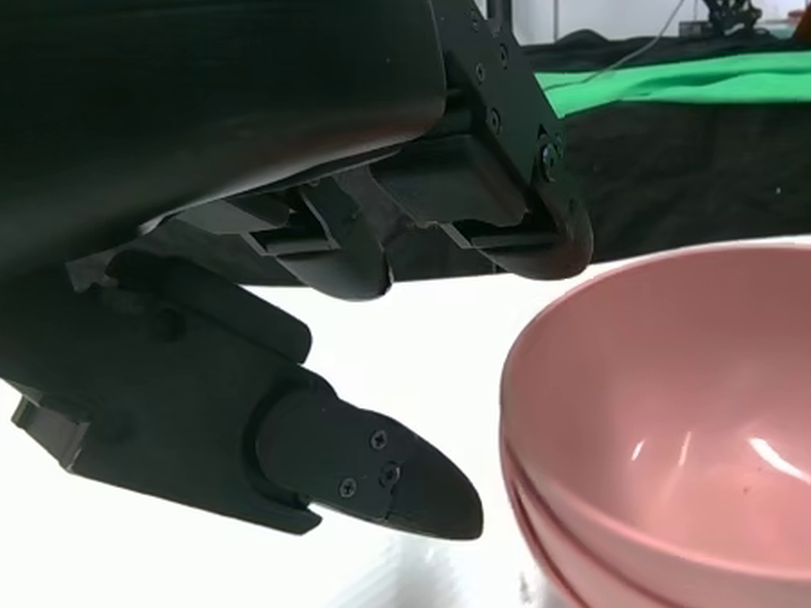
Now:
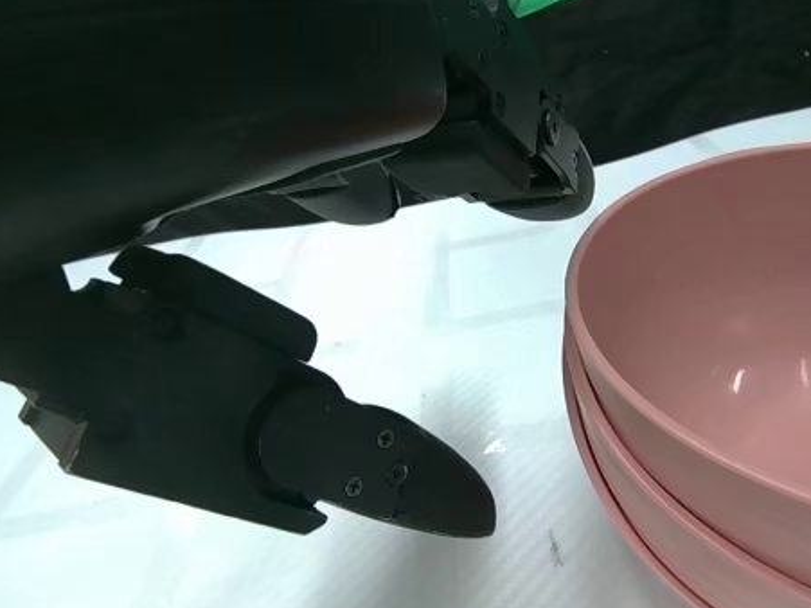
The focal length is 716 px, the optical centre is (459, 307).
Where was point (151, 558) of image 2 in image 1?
[147, 566]
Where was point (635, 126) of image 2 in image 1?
[619, 237]
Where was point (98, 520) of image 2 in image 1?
[95, 529]
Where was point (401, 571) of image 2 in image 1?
[383, 596]
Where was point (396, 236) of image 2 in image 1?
[392, 307]
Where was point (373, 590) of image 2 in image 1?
out of view
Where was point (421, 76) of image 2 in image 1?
on the gripper
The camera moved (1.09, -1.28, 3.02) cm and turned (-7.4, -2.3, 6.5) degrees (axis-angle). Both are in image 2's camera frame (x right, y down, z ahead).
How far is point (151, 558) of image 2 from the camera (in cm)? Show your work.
In image 1: (147, 566)
Lens distortion: small
Corrected for the turn = (147, 566) rotated by (7.4, 2.3, -6.5) degrees = (216, 492)
Parallax in y = 492 - 558 = -66 px
Pixels from centre = 492 - 307 = 185 px
Depth = (focal length * move down - pixels from centre * move ahead) / parallax = (716 * (-1.28) - 185 * 3.02) / (-66) = (-916.48 - 558.7) / (-66) = -1475.18 / (-66) = 22.4 cm
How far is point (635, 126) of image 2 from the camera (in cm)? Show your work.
In image 1: (619, 237)
Lens distortion: small
Corrected for the turn = (619, 237) rotated by (7.4, 2.3, -6.5) degrees = (639, 121)
Parallax in y = 121 - 126 = -5 px, too small to triangulate
Depth by eye ≈ 73.5 cm
